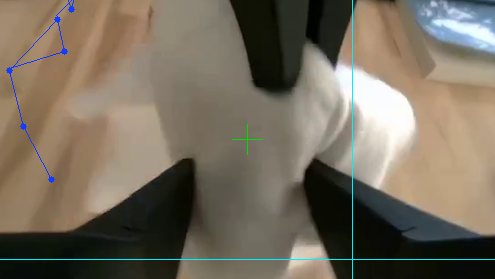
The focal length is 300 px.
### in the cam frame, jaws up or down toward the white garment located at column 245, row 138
Up.

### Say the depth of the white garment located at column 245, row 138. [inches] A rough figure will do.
Around 4 inches.

